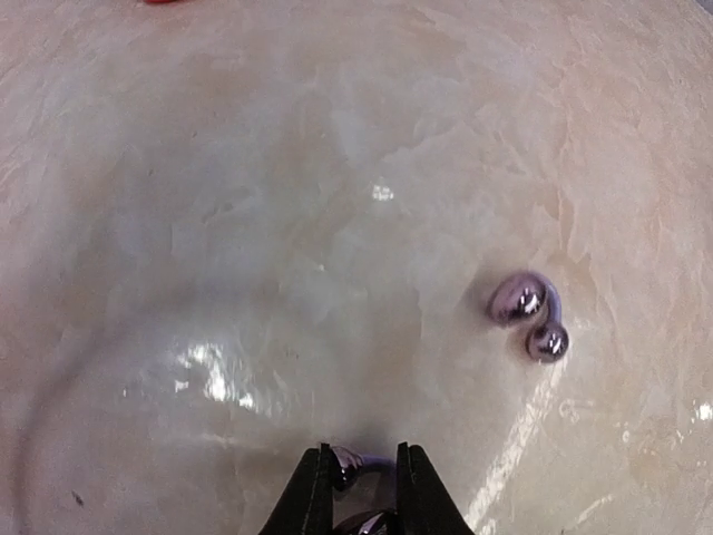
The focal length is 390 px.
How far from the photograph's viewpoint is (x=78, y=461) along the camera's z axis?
0.091 meters

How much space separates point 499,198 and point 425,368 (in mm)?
62

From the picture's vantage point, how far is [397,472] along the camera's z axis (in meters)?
0.096

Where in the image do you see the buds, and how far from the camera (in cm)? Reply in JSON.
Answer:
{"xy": [518, 299], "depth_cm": 10.3}

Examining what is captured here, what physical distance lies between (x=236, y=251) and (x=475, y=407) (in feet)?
0.277

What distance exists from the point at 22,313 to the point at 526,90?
0.214 metres

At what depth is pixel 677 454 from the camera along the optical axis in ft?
0.340

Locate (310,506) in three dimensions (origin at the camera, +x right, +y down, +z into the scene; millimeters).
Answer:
(-9, 47, 67)

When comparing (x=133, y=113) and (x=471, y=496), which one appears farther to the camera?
(x=133, y=113)

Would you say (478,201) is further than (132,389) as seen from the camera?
Yes

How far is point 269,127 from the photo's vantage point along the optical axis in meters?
0.129

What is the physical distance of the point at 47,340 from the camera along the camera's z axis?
101 millimetres

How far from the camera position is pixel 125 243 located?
0.371 ft

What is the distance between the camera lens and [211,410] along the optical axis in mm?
101

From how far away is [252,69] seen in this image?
13.7 cm

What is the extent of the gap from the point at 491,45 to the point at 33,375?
22.5 centimetres

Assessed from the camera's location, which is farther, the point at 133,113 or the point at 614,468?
the point at 133,113

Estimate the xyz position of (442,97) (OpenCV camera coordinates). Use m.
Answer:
(0.032, -0.065, 0.139)
